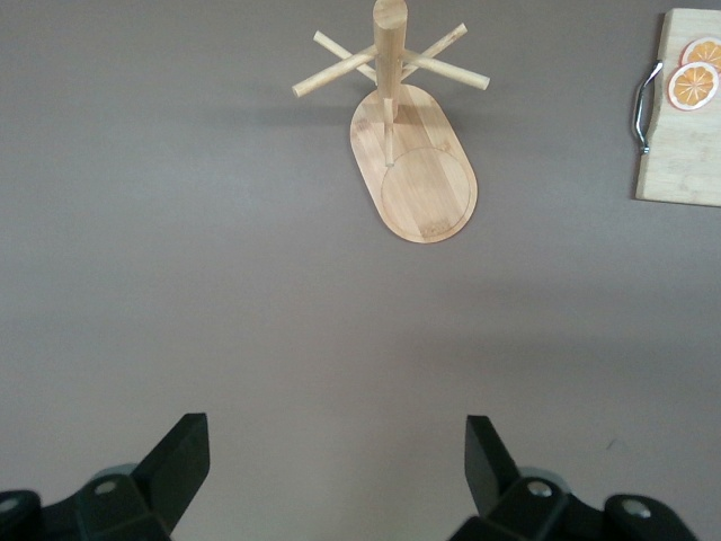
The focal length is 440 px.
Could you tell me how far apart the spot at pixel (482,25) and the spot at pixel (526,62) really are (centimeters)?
8

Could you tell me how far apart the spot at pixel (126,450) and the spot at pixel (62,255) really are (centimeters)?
31

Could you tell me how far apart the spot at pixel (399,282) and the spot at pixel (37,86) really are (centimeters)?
57

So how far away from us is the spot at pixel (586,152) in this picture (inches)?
23

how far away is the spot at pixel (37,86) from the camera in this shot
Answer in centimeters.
60

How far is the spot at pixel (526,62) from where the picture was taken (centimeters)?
58

